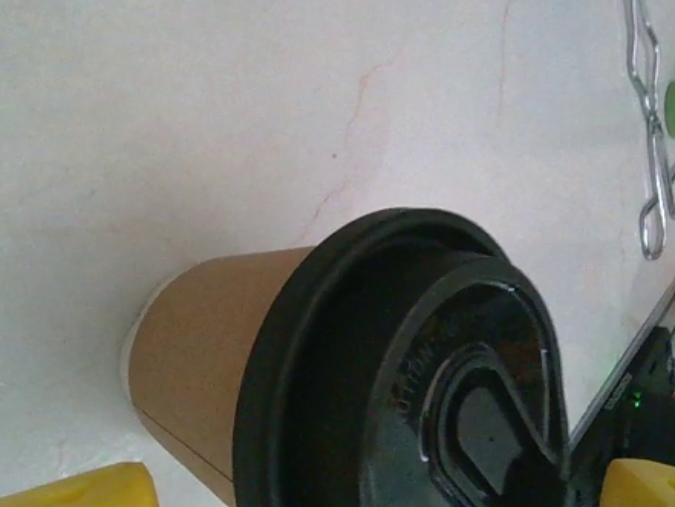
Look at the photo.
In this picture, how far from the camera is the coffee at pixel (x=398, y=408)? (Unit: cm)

That's 11 centimeters.

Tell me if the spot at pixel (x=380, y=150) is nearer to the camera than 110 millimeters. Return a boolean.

False

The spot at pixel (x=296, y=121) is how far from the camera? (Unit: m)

I'd estimate 0.23 meters.

